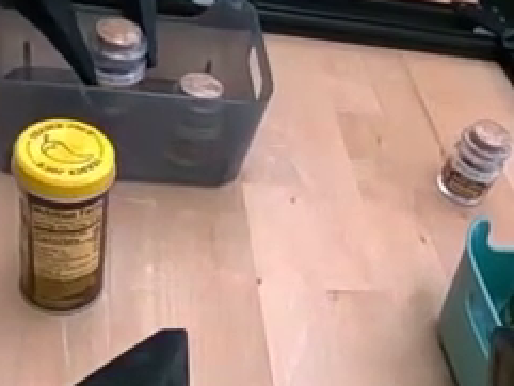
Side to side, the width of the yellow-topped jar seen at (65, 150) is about 41 millimeters.
